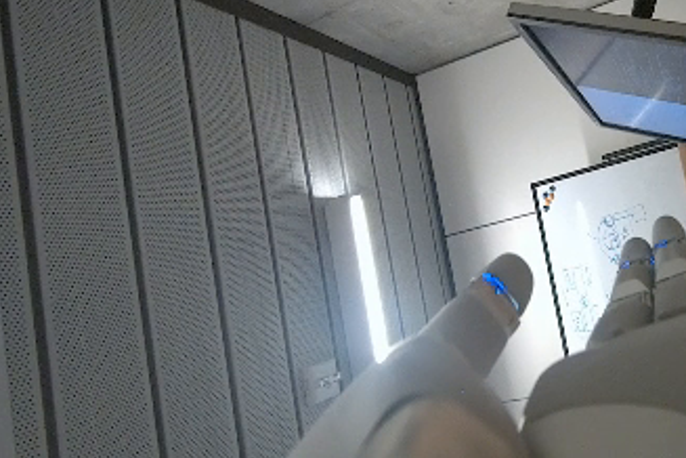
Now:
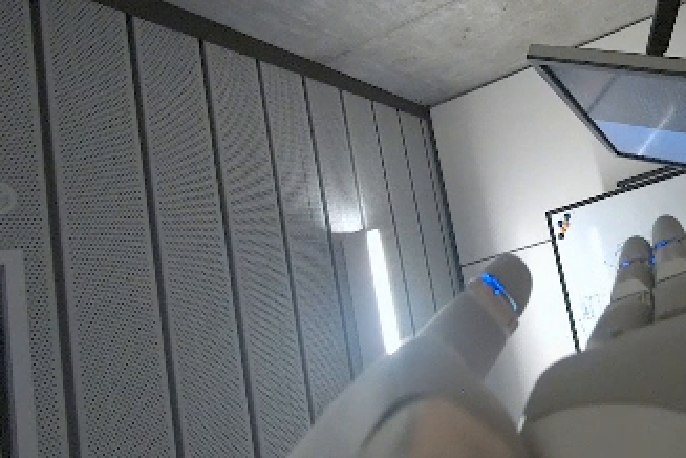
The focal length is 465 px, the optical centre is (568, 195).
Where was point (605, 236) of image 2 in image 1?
[590, 209]
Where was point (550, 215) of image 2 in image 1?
[535, 187]
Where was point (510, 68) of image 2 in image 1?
[500, 37]
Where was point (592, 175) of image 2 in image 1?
[578, 147]
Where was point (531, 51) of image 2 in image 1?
[512, 9]
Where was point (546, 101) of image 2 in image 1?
[533, 71]
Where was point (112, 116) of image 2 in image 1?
[82, 67]
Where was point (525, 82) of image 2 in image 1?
[514, 53]
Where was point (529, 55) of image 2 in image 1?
[510, 13]
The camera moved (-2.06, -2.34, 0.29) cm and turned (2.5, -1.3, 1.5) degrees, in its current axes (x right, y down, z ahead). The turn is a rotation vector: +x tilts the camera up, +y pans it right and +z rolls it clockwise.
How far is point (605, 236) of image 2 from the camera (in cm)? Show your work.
Match in image 1: (590, 209)
Lens distortion: small
Without the rotation = (590, 209) rotated by (-2.5, 1.3, -1.5) degrees = (601, 229)
Parallax in y = 229 - 236 = -7 px, too small to triangulate
Depth by eye: about 209.0 cm
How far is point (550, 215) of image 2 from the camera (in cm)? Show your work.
Match in image 1: (535, 187)
Lens distortion: small
Without the rotation = (535, 187) rotated by (-2.5, 1.3, -1.5) degrees = (546, 208)
Parallax in y = 208 - 215 = -7 px, too small to triangulate
Depth by eye: about 217.0 cm
